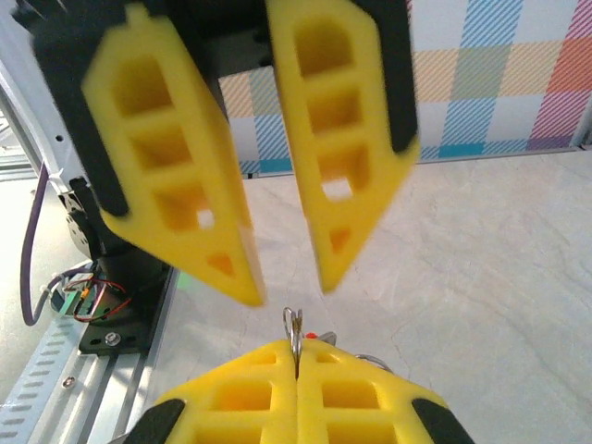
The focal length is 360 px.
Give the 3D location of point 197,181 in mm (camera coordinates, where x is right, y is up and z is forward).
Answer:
(-19, 8, 73)

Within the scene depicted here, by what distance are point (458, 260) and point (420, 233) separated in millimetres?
61

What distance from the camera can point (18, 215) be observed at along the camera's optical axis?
0.569 metres

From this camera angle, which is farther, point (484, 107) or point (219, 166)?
point (484, 107)

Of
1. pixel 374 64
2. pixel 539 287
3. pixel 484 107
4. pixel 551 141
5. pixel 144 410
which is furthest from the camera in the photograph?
pixel 551 141

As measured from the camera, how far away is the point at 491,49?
1.961 feet

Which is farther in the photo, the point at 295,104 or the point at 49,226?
the point at 49,226

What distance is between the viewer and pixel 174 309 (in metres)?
0.397

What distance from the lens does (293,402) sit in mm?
63

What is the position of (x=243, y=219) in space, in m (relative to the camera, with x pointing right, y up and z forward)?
(-0.012, 0.001, 0.089)

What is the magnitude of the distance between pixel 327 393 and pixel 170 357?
12.56 inches

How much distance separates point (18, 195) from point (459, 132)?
2.619ft

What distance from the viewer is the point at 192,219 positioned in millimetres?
83

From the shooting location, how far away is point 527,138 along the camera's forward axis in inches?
27.60

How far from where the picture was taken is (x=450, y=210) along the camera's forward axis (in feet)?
1.661

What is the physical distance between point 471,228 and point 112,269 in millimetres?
437

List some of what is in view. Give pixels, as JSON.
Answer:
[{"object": "keyring", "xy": [293, 326]}]

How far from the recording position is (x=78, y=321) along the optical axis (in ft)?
1.280
